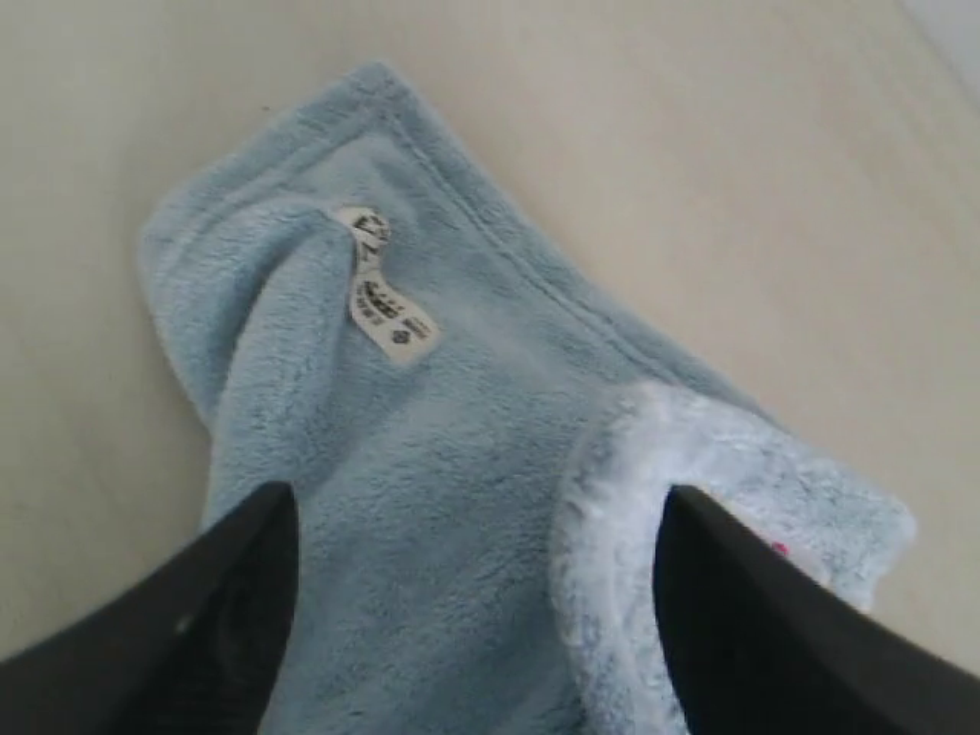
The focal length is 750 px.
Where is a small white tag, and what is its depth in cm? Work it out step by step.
Pixel: (395, 322)
Opposite edges: (341, 211), (414, 361)
Apparent size = √((414 - 341)² + (361 - 211)²) = 167 px
Real size ≈ 5.4 cm
Depth = focal length × real size / apparent size = 750 × 5.4 / 167 = 24.3 cm
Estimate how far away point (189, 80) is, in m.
0.264
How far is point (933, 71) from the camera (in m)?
0.410
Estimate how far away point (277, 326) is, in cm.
22.8
